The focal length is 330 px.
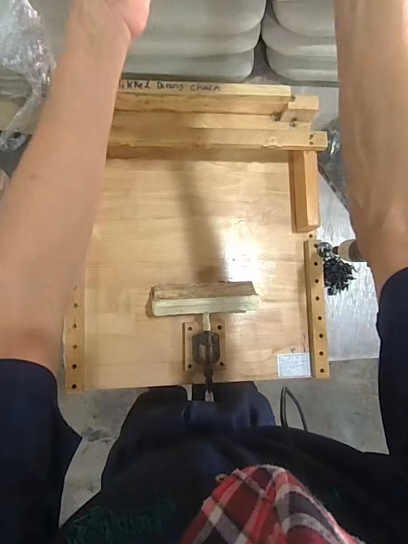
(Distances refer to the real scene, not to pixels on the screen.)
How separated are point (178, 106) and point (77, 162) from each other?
0.51m

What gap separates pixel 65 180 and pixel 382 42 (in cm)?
27.4

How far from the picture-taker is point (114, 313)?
2.272 feet

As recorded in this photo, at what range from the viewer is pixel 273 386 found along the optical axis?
4.252 ft

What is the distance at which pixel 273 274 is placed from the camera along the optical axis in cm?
73.9

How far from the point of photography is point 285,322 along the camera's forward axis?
730 millimetres

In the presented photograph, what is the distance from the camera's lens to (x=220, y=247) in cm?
73.5

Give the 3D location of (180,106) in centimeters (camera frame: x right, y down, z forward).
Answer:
(-5.0, -35.3, 70.9)

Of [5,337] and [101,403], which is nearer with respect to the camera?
[5,337]

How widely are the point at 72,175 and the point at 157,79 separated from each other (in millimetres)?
502

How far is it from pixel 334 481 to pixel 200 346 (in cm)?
44.3

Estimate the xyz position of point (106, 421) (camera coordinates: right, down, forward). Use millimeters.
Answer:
(-400, 613, 1363)

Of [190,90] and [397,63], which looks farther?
[190,90]

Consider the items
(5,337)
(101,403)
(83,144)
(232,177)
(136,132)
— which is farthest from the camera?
(101,403)

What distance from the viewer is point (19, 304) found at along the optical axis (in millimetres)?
251

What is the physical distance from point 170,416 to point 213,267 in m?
0.32

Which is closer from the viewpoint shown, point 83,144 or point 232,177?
point 83,144

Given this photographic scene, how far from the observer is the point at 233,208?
73.9 cm

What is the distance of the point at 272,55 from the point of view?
2.520 feet

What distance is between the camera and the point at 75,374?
0.66 m

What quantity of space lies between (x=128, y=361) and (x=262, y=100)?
0.63m

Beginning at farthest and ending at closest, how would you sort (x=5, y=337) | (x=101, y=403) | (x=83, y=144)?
(x=101, y=403), (x=83, y=144), (x=5, y=337)

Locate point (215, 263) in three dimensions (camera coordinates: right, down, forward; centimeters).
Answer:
(2.6, -1.9, 72.8)
